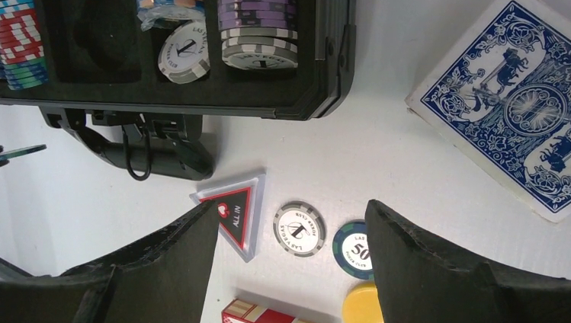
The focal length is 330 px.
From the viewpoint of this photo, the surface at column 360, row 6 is 7.2 in away.
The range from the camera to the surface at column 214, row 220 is 5.6 in.
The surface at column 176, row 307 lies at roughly 3.8 in from the camera.
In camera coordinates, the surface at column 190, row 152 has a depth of 8.8 in.
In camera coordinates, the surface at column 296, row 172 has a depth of 8.8 in.
